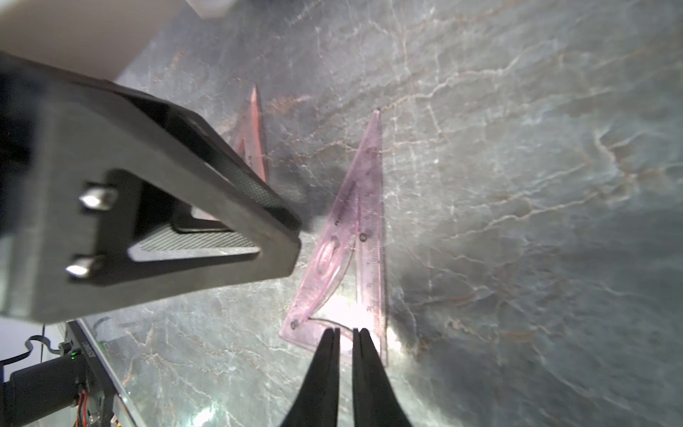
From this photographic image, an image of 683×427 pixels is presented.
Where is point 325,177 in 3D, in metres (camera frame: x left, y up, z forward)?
(0.009, 0.016, 0.132)

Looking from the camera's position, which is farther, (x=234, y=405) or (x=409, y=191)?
(x=234, y=405)

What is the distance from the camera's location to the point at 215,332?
182mm

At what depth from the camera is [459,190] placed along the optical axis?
0.097 m

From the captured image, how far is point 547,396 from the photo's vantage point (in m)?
0.081

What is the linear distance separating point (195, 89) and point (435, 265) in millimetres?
232

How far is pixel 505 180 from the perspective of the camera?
3.51 inches

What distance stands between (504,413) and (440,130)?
4.05 inches

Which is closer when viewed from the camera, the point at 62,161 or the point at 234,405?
the point at 62,161

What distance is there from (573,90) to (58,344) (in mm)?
626

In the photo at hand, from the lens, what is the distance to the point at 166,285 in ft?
0.253

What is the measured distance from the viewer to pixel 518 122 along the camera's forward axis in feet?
0.287

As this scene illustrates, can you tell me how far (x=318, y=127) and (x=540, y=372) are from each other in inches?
5.37

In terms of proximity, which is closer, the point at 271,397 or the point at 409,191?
the point at 409,191

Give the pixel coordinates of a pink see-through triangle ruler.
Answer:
(354, 240)

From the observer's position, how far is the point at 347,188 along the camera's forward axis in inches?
4.90

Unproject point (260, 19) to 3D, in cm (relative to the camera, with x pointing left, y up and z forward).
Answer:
(5.6, 12.2, 16.5)

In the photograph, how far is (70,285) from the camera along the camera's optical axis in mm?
63
